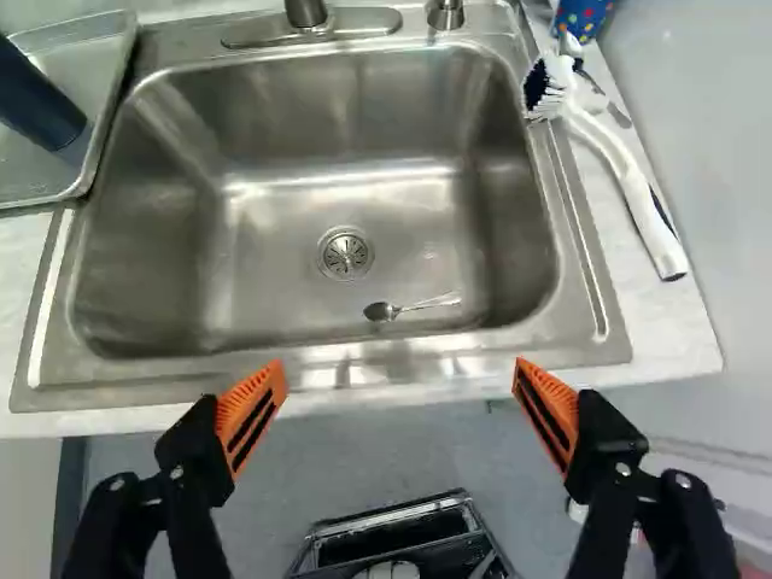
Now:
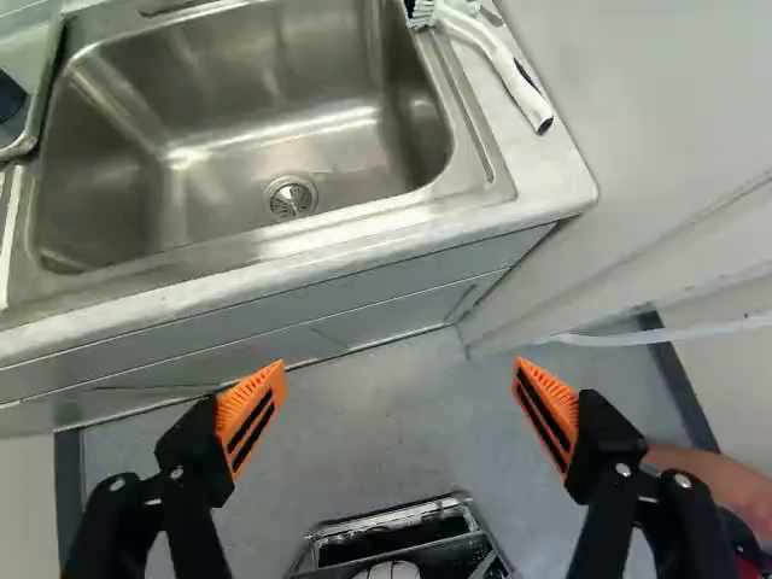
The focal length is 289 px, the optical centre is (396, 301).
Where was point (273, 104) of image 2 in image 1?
[342, 151]
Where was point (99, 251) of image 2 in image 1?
[141, 313]
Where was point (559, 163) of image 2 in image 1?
[683, 323]
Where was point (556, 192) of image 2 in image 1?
[676, 361]
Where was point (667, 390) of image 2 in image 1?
hidden
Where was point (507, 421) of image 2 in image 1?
[520, 489]
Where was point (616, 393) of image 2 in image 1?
hidden
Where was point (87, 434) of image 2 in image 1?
hidden
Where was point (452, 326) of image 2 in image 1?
hidden
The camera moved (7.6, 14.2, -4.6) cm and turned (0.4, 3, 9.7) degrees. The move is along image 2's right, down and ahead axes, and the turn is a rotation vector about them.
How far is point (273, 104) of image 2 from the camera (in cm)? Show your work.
Match in image 1: (342, 151)
Lens distortion: small
Corrected for the turn = (342, 151) rotated by (-0.4, -3, -9.7) degrees = (302, 164)
Disparity in y = 164 - 104 = 60 px
Pixels from centre = 164 - 301 = -137 px
Depth = (focal length · move down - pixels from centre · move ahead) / disparity = (289 · 14.2 - (-137) · (-4.6)) / 60 = (4103.8 - 630.2) / 60 = 3473.6 / 60 = 57.9 cm
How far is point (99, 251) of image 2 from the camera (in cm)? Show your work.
Match in image 1: (141, 313)
Lens distortion: small
Corrected for the turn = (141, 313) rotated by (-0.4, -3, -9.7) degrees = (119, 362)
Disparity in y = 362 - 251 = 111 px
Pixels from centre = 362 - 301 = 61 px
Depth = (focal length · move down - pixels from centre · move ahead) / disparity = (289 · 14.2 - 61 · (-4.6)) / 111 = (4103.8 - (-280.6)) / 111 = 4384.4 / 111 = 39.5 cm
